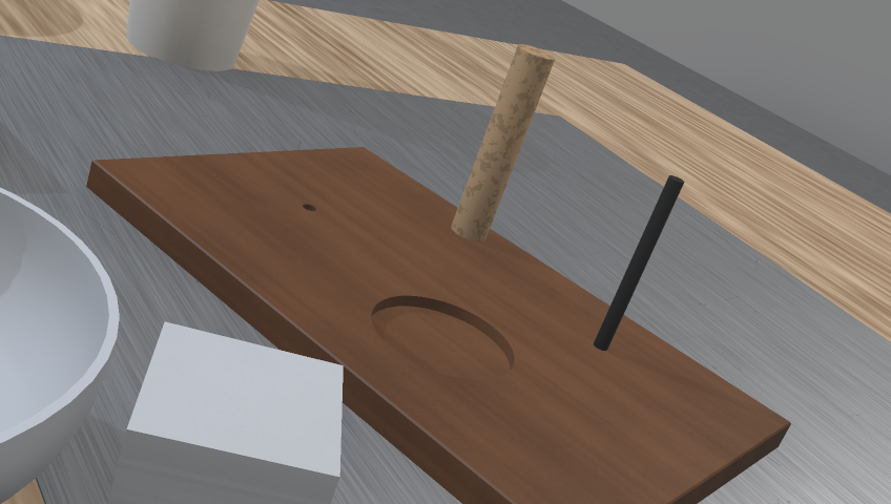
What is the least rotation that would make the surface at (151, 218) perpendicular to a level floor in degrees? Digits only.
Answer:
0
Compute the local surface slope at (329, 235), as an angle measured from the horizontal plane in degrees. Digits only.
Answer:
0
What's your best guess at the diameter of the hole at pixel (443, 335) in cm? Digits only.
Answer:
4.2
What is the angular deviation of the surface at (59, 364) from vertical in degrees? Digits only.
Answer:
35
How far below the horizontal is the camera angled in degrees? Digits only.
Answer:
23
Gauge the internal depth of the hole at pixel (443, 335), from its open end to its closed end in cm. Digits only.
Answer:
0.4
